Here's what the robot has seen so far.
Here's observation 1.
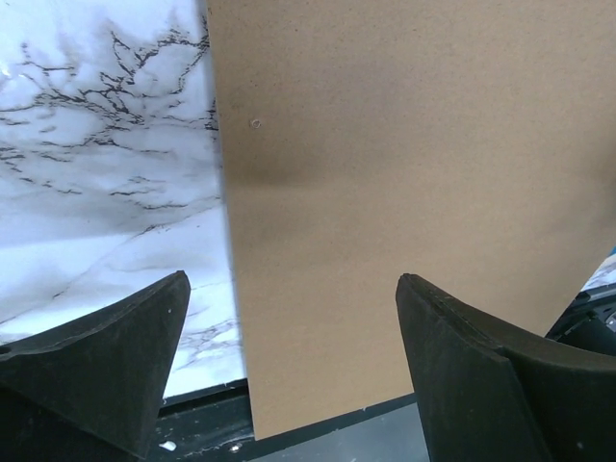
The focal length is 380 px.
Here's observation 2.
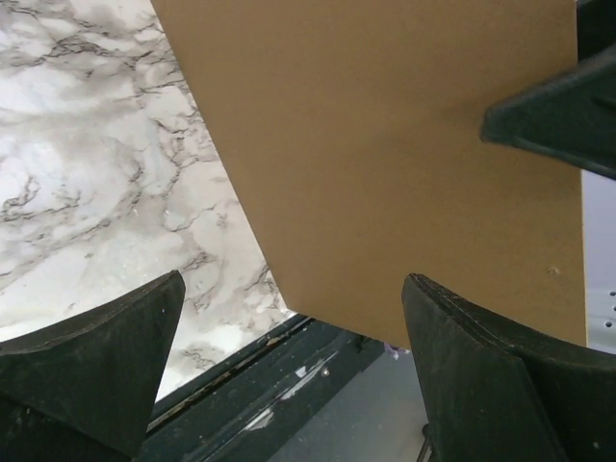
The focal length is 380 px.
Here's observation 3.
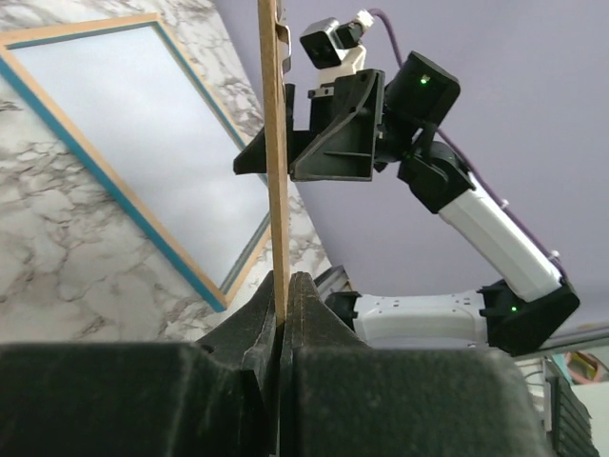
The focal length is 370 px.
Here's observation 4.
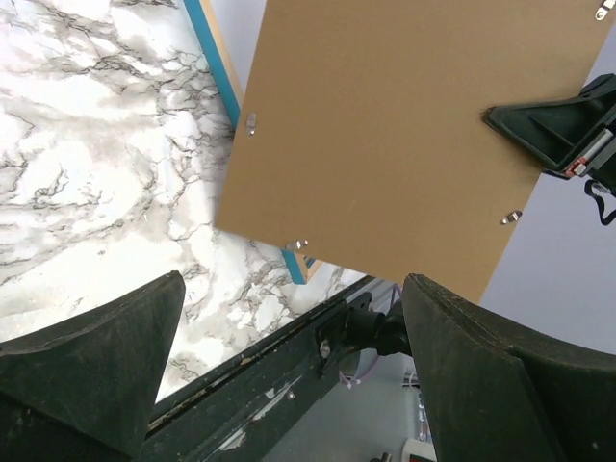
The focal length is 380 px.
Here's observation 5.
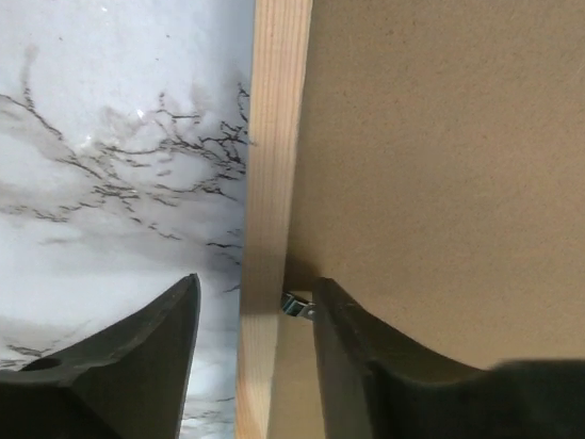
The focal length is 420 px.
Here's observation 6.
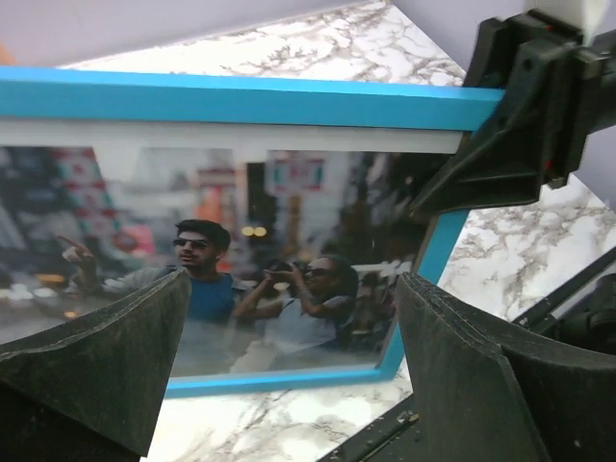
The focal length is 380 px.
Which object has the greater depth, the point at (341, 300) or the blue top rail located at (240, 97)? point at (341, 300)
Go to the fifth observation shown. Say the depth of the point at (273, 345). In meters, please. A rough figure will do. 0.16
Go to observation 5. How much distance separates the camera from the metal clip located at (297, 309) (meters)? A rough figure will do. 0.17
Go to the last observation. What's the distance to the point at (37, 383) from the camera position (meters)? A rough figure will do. 0.07
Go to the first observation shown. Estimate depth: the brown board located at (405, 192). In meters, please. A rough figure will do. 0.20
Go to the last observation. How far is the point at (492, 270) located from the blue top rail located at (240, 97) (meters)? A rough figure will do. 0.48
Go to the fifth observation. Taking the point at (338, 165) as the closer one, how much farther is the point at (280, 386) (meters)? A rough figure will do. 0.05
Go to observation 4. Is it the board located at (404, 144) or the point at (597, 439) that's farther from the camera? board located at (404, 144)
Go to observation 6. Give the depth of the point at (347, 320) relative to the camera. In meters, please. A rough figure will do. 0.35
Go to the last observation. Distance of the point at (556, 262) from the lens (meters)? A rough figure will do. 0.57
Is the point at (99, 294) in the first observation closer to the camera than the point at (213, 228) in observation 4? Yes
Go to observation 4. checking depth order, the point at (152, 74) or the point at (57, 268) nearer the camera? point at (57, 268)
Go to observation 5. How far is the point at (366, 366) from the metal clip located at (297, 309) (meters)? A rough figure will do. 0.10
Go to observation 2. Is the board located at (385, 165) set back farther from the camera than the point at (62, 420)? Yes
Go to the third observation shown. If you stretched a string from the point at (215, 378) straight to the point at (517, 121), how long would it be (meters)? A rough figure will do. 0.83
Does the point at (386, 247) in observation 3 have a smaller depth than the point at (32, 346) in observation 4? No
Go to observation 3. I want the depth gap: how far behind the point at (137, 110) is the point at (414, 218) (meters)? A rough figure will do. 0.27
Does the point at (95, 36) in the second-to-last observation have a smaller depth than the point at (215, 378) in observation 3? No
